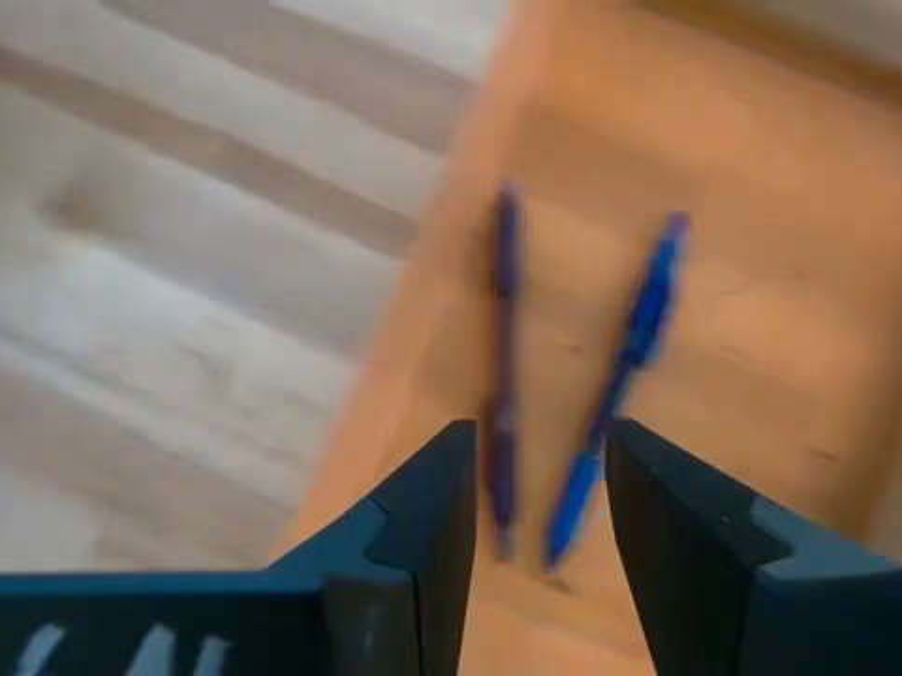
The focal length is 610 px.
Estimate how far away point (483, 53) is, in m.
0.242
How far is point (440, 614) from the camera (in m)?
0.069
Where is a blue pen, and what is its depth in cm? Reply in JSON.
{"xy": [656, 293], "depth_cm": 23.1}
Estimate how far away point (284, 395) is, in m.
0.235
